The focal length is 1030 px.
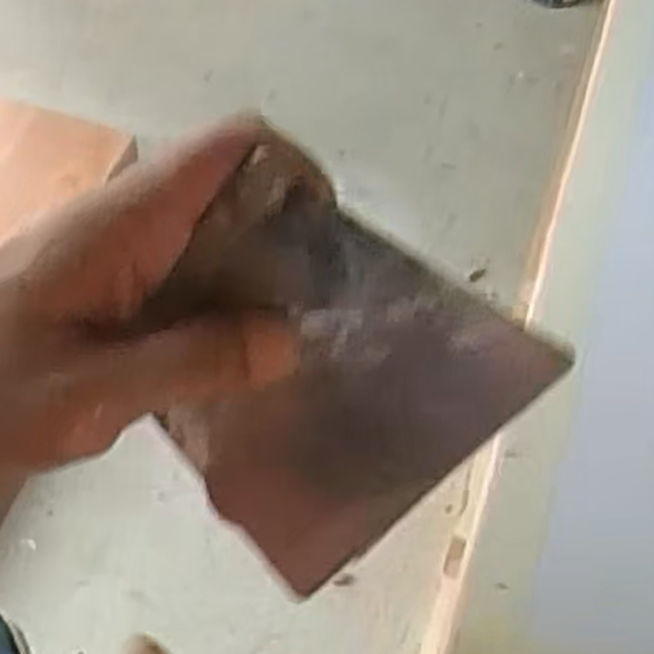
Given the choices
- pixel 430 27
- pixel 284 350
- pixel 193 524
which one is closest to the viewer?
pixel 284 350

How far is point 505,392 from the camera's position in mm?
278

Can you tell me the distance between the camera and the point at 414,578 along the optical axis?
1.29 meters

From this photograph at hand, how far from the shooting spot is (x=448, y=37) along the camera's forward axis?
1.92 metres

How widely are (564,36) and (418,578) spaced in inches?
40.86

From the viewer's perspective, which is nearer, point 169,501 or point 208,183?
point 208,183

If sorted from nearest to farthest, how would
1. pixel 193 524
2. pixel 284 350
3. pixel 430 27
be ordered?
pixel 284 350 → pixel 193 524 → pixel 430 27

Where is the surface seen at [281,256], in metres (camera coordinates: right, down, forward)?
(-0.012, -0.019, 0.284)

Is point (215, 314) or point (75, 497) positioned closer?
point (215, 314)

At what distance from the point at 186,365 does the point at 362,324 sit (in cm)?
4.9

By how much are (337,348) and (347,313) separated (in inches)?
0.44

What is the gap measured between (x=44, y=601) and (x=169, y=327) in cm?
113.5

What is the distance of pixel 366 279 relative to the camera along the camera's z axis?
0.28 metres

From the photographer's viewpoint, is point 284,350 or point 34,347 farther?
point 284,350

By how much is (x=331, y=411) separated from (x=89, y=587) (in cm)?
111.8

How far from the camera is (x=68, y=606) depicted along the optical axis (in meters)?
1.31

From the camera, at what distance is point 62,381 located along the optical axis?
259 millimetres

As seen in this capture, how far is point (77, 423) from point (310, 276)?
2.92 inches

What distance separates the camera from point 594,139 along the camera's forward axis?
2.171ft

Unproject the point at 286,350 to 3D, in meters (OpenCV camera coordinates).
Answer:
(-0.011, 0.007, 0.288)

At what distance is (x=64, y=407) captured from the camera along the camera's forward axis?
261 mm

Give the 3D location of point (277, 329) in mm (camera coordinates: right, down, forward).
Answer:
(-14, 1, 288)

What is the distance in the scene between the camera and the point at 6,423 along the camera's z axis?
0.27m
